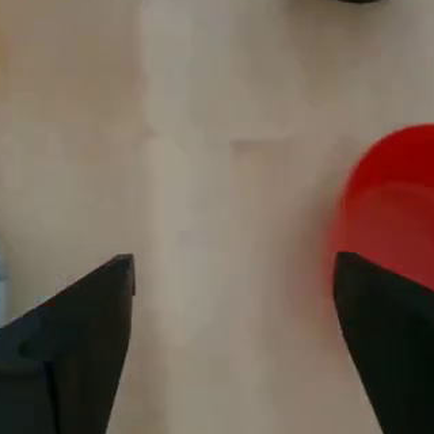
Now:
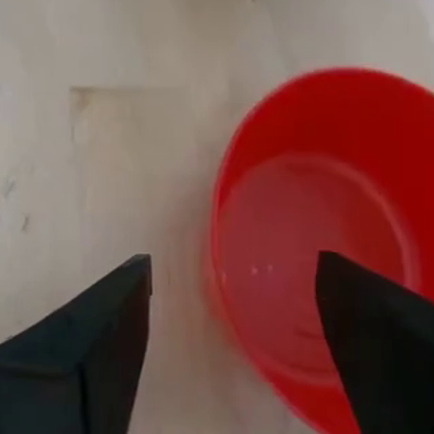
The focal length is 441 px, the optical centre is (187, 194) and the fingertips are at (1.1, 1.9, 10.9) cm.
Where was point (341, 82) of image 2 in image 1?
[429, 135]
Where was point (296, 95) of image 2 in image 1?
[396, 144]
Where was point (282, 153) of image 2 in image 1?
[387, 183]
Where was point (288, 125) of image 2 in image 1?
[390, 164]
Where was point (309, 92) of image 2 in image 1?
[406, 142]
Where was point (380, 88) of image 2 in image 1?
out of view
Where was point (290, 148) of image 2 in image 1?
[393, 179]
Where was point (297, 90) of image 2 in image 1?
[396, 140]
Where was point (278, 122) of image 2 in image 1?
[383, 163]
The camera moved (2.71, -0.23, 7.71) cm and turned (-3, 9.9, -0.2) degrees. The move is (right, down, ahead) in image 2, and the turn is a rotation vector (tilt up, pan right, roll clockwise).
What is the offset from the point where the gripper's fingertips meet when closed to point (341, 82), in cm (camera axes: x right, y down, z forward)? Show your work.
In image 1: (429, 135)
Lens distortion: small
Corrected for the turn = (429, 135) rotated by (3, -9.9, 0.2) degrees = (339, 117)
Parallax in y = 117 - 82 = 35 px
Pixels from centre = 117 - 194 = -77 px
Depth = (focal length * move down - pixels from centre * move ahead) / parallax = (441 * (-0.23) - (-77) * 7.71) / 35 = (-101.43 - (-593.67)) / 35 = 492.24 / 35 = 14.1 cm
Right of the camera = (x - centre x) * depth / focal length = (341 - 187) * 14.1 / 441 = 4.9 cm
Down from the camera = (y - centre y) * depth / focal length = (82 - 194) * 14.1 / 441 = -3.6 cm
Offset = (right, down, depth) - fingertips = (4.9, -3.6, 14.1) - (1.1, 1.9, 10.9) = (3.8, -5.5, 3.2) cm
If I closed now, would that point be between the fingertips? no
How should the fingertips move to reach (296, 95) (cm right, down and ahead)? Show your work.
In image 1: (396, 144)
Lens distortion: small
Corrected for the turn = (396, 144) rotated by (3, -9.9, 0.2) degrees = (310, 125)
Parallax in y = 125 - 95 = 30 px
Pixels from centre = 125 - 194 = -69 px
Depth = (focal length * move down - pixels from centre * move ahead) / parallax = (441 * (-0.23) - (-69) * 7.71) / 30 = (-101.43 - (-531.99)) / 30 = 430.56 / 30 = 14.4 cm
Right of the camera = (x - centre x) * depth / focal length = (296 - 187) * 14.4 / 441 = 3.6 cm
Down from the camera = (y - centre y) * depth / focal length = (95 - 194) * 14.4 / 441 = -3.2 cm
Offset = (right, down, depth) - fingertips = (3.6, -3.2, 14.4) - (1.1, 1.9, 10.9) = (2.5, -5.1, 3.5) cm
If I closed now, would that point be between the fingertips? no
